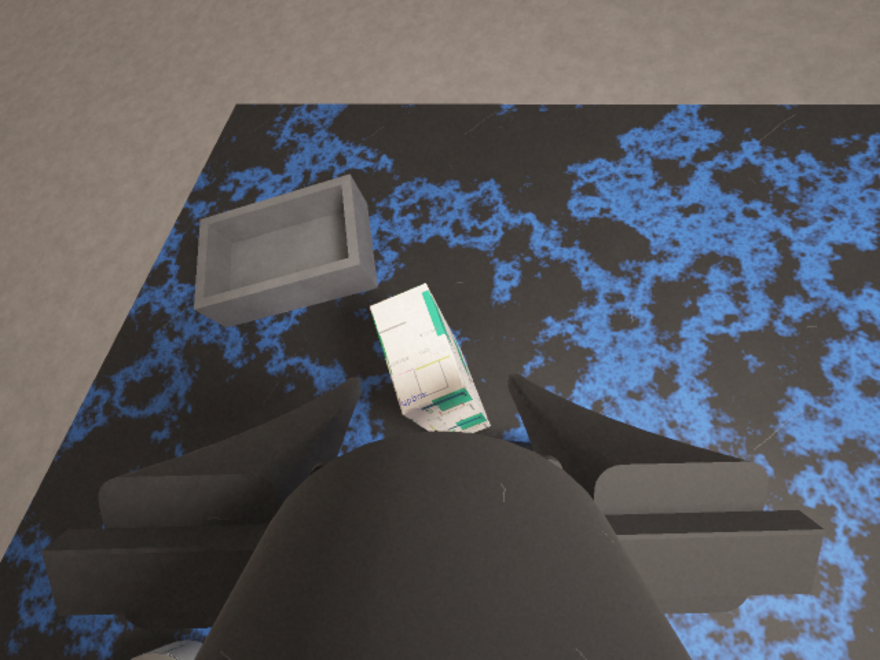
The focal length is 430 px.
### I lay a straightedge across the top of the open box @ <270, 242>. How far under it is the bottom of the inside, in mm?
About 30 mm.

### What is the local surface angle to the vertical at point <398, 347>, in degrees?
About 90°.

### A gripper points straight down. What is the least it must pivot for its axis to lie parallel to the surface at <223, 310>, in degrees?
About 1°.

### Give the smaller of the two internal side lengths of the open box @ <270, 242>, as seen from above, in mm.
About 72 mm.

